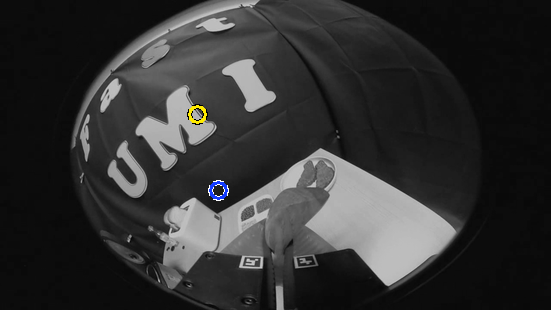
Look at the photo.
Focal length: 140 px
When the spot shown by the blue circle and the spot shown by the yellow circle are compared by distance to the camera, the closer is the spot shown by the yellow circle.
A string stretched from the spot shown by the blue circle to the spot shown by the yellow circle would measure 17 inches.
